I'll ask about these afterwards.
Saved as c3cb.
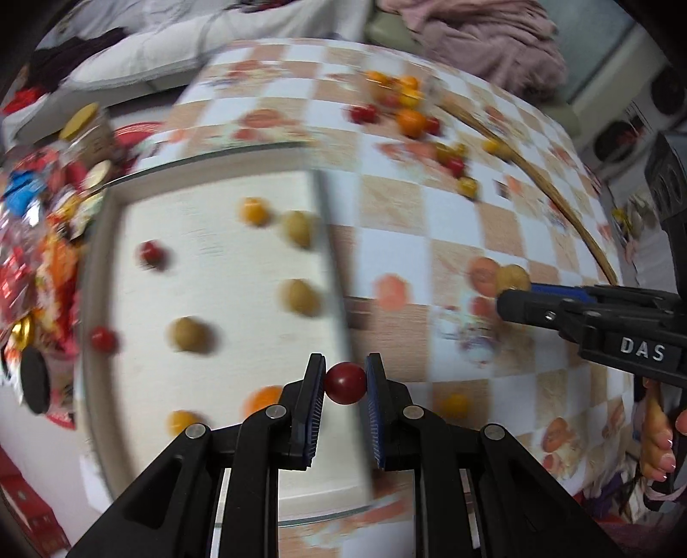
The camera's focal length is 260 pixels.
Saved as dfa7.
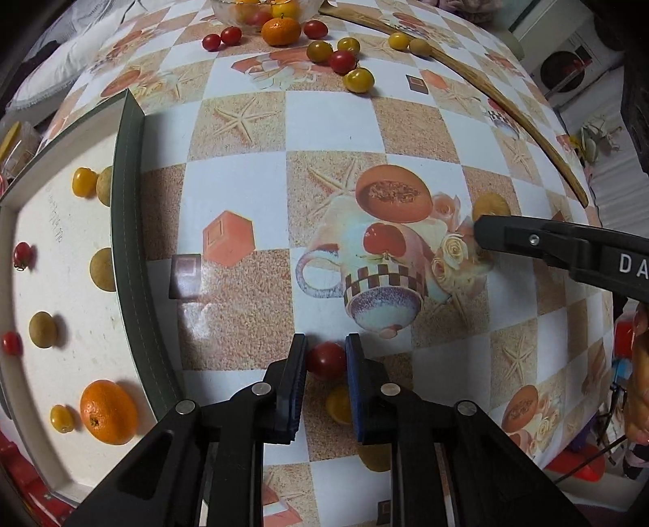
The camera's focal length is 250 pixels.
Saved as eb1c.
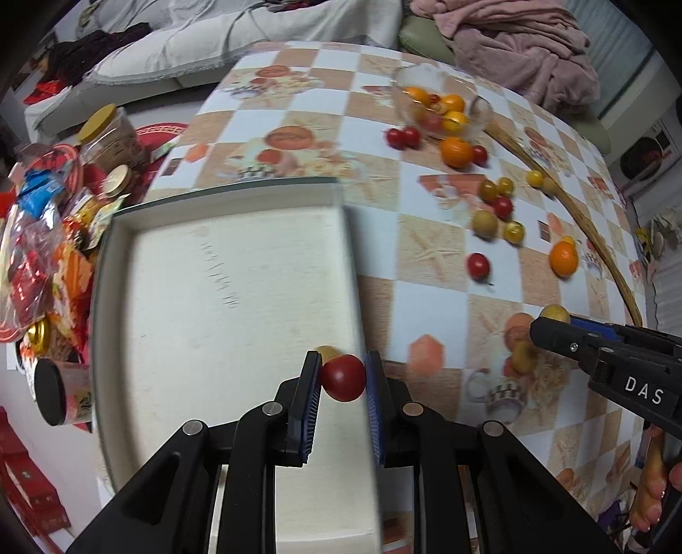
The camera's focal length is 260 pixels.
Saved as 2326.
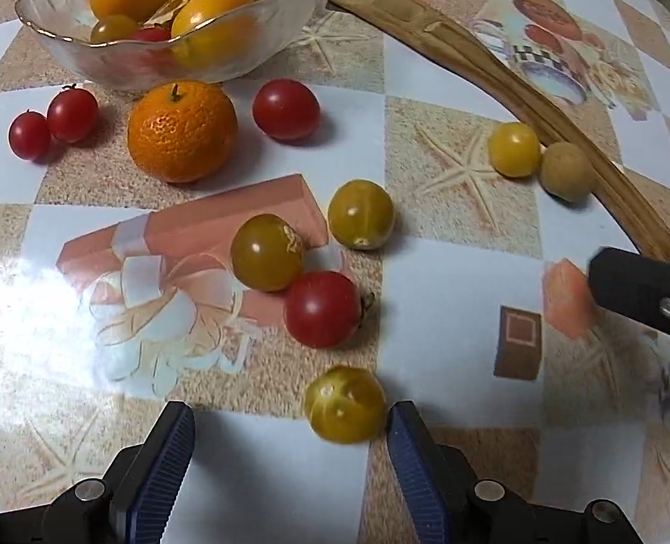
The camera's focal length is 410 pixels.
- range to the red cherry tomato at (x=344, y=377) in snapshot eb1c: 111 mm
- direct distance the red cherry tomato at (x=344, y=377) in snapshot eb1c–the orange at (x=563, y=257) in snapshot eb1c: 260 mm
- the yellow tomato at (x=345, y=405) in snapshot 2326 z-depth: 107 mm
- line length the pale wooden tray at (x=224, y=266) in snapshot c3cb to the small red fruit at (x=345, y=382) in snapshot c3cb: 140 mm
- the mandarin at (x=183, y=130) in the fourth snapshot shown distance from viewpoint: 114 mm
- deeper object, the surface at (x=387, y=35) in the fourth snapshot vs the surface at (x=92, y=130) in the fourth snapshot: The surface at (x=387, y=35) in the fourth snapshot
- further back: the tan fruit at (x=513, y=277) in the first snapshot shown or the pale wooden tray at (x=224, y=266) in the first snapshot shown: The pale wooden tray
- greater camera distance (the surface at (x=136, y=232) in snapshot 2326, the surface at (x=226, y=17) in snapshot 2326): The surface at (x=136, y=232) in snapshot 2326
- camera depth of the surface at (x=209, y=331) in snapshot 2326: 125 mm
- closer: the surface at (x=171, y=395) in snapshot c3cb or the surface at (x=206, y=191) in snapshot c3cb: The surface at (x=171, y=395) in snapshot c3cb
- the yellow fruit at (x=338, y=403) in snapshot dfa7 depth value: 113 mm
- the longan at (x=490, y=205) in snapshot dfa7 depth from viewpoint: 116 mm
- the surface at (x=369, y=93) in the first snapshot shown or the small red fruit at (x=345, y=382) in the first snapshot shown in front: The small red fruit at (x=345, y=382) in the first snapshot shown
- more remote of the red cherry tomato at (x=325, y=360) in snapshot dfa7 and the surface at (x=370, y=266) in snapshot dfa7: The surface at (x=370, y=266) in snapshot dfa7
